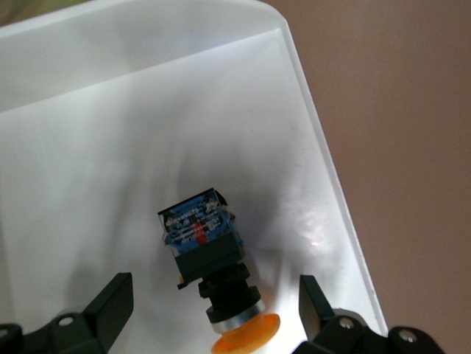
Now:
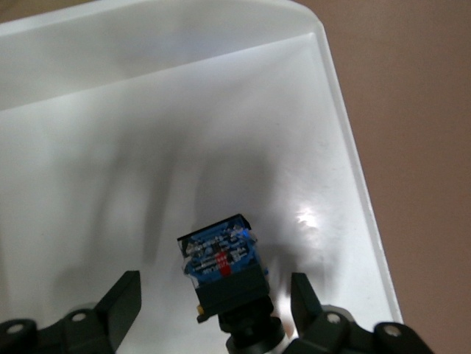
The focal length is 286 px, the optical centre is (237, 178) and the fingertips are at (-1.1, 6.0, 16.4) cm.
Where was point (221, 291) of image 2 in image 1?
[197, 258]
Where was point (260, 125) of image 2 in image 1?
[235, 112]
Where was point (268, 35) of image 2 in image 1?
[239, 31]
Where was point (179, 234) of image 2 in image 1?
[160, 209]
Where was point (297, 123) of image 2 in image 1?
[268, 109]
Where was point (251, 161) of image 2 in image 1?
[228, 146]
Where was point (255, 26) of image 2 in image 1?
[225, 24]
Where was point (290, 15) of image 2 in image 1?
[257, 13]
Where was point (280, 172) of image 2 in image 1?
[254, 155]
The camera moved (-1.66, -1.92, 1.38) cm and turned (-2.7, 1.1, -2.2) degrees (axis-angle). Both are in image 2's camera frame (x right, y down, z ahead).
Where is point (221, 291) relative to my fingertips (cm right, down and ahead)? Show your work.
In image 1: (197, 258)
Lens distortion: small
With the camera's turn undone = (197, 258) rotated by (2.7, -1.1, 2.2) degrees = (189, 242)
Parallax in y = 242 - 291 = -49 px
Pixels from centre = 242 - 178 = 64 px
Depth = (focal length * move down - pixels from centre * move ahead) / parallax = (286 * (-1.92) - 64 * 1.38) / (-49) = (-549.12 - 88.32) / (-49) = -637.44 / (-49) = 13.0 cm
Right of the camera = (x - centre x) * depth / focal length = (221 - 237) * 13.0 / 286 = -0.7 cm
Down from the camera = (y - centre y) * depth / focal length = (291 - 178) * 13.0 / 286 = 5.1 cm
From the fingertips = (right, down, depth) - fingertips = (-0.7, 5.1, 13.0) - (-1.1, 6.0, 16.4) = (0.4, -0.9, -3.4) cm
Between the fingers? maybe
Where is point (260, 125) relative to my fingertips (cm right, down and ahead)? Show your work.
In image 1: (235, 112)
Lens distortion: small
With the camera's turn undone = (235, 112) rotated by (2.7, -1.1, 2.2) degrees = (232, 97)
Parallax in x = 232 - 260 = -28 px
Pixels from centre = 232 - 237 = -5 px
Depth = (focal length * move right - pixels from centre * move ahead) / parallax = (286 * (-1.66) - (-5) * 1.38) / (-28) = (-474.76 - (-6.9)) / (-28) = -467.86 / (-28) = 16.7 cm
Right of the camera = (x - centre x) * depth / focal length = (260 - 237) * 16.7 / 286 = 1.3 cm
Down from the camera = (y - centre y) * depth / focal length = (125 - 178) * 16.7 / 286 = -3.1 cm
From the fingertips = (right, down, depth) - fingertips = (1.3, -3.1, 16.7) - (-1.1, 6.0, 16.4) = (2.4, -9.1, 0.3) cm
Between the fingers? no
